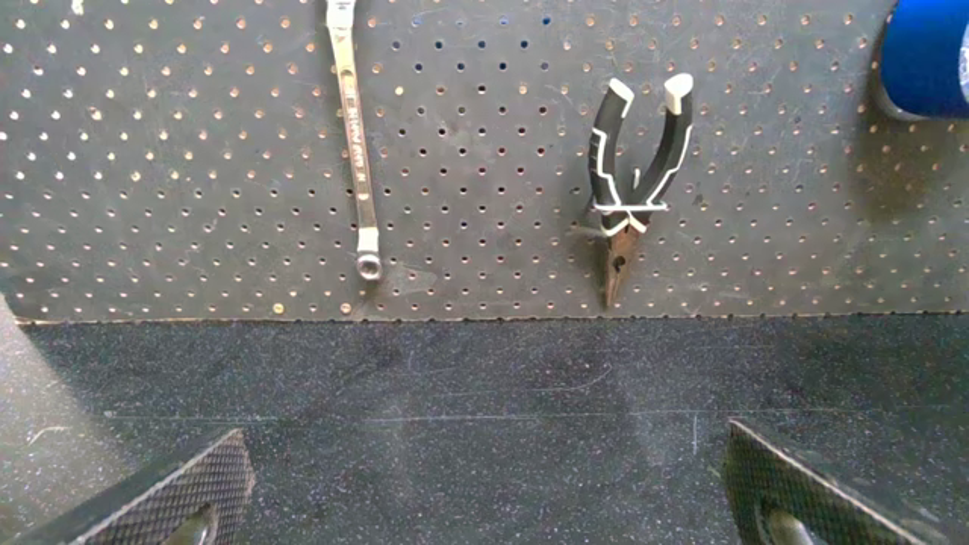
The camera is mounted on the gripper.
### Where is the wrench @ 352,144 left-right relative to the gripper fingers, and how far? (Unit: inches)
Left by 4 in

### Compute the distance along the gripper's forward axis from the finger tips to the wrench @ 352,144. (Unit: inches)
9 in

